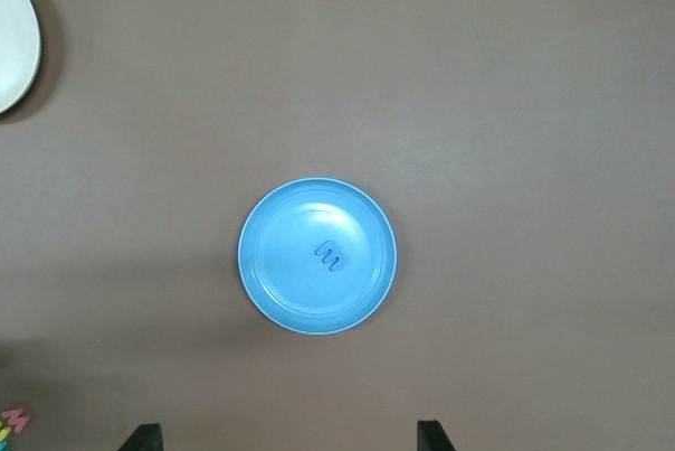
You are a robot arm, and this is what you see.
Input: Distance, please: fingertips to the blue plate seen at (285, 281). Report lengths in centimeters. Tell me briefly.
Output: Something like 40.3cm.
